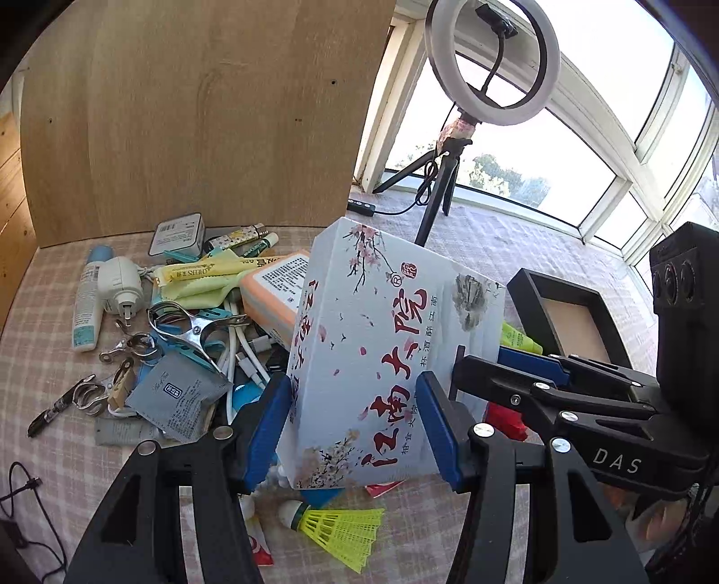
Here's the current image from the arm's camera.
In camera coordinates, the point at (296, 218) has a depth of 365mm.
In camera coordinates, the point at (344, 164) has a depth of 327mm.
Judging by eye, the white plug seen at (119, 288) is 199mm from the camera.
Measured from the camera, the tripod seen at (442, 188) sits behind the metal clamp seen at (193, 323) by 143mm.
The tan floor seen at (575, 328) appears at a camera distance of 424mm.
The camera sees the wooden board seen at (202, 112) at a depth of 225mm.
